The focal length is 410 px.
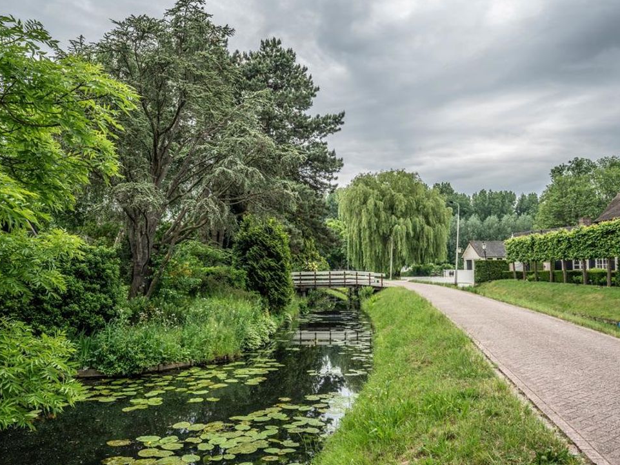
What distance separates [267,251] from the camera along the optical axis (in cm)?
1754

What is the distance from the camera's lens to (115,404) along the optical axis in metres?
7.18

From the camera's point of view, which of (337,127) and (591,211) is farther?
(591,211)

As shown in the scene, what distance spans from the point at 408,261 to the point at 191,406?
93.9ft

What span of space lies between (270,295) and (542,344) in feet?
36.7

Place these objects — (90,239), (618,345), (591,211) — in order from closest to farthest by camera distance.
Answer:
1. (618,345)
2. (90,239)
3. (591,211)

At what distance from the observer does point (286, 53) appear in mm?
25586

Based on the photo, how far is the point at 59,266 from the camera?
27.2 feet

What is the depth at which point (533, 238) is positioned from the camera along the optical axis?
96.4ft

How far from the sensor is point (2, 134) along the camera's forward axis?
3.42 metres

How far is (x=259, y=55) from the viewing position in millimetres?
25328

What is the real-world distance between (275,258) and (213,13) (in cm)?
947

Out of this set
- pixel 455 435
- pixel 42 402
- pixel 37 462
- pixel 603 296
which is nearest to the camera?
pixel 42 402

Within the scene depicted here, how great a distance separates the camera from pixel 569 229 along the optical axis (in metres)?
38.9

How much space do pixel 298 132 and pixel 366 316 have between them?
1147cm

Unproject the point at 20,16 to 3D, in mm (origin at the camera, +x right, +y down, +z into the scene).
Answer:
(-2759, -2058, 3949)

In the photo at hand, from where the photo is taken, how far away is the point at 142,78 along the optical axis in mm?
13039

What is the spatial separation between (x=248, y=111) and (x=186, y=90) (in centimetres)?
227

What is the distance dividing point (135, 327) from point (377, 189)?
27575 mm

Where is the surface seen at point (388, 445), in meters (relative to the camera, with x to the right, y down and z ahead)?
(0.84, 2.28, 4.39)

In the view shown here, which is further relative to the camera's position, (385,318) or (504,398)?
(385,318)

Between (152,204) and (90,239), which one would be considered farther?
(90,239)

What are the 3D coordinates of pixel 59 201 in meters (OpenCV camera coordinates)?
(-2.50, -0.31, 4.13)
